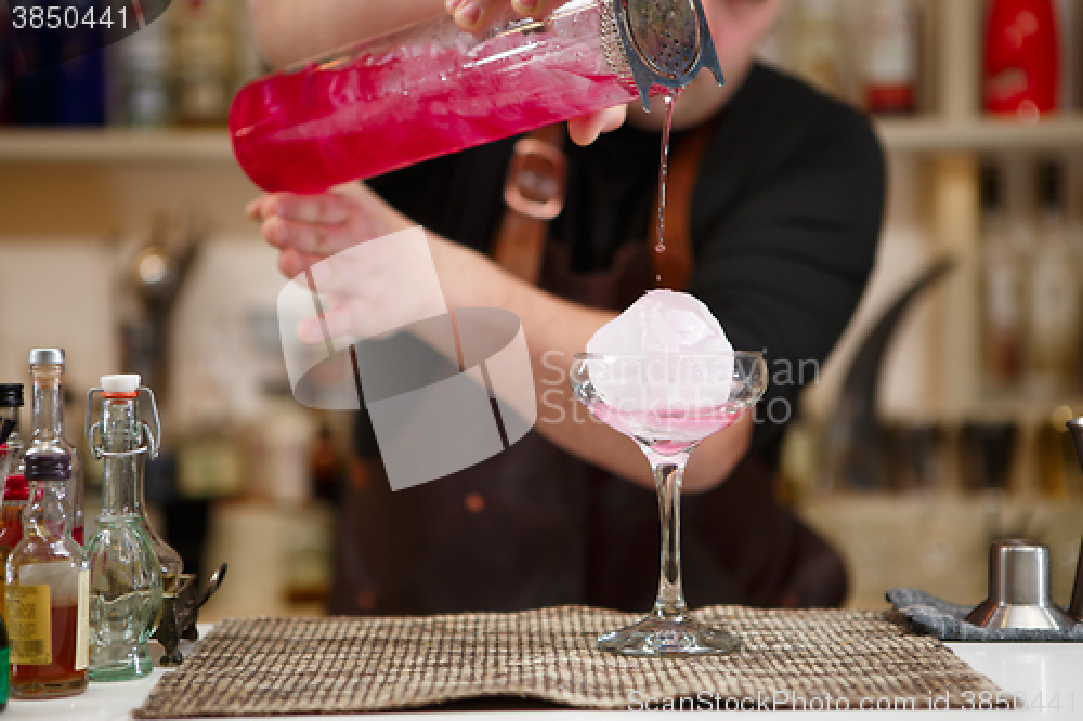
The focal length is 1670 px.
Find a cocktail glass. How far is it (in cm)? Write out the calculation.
Location: (668, 444)
Edges: (668, 652), (670, 354)
Span in the image = √((670 - 668)² + (652 - 354)²) = 298 px
Actual span ≈ 15.9 cm
Depth = focal length × actual span / span in the image = 1670 × 15.9 / 298 = 89.1 cm
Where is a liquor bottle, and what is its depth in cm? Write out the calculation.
Location: (122, 540)
Edges: (120, 375), (124, 678)
Span in the image = √((124 - 120)² + (678 - 375)²) = 303 px
Actual span ≈ 15.7 cm
Depth = focal length × actual span / span in the image = 1670 × 15.7 / 303 = 86.5 cm
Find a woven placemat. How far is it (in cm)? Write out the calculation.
Location: (559, 665)
Edges: (157, 685), (982, 678)
Span in the image = √((982 - 157)² + (685 - 678)²) = 825 px
Actual span ≈ 42.4 cm
Depth = focal length × actual span / span in the image = 1670 × 42.4 / 825 = 85.8 cm
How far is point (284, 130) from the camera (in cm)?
100.7
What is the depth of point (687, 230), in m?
1.345
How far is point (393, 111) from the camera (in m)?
0.975
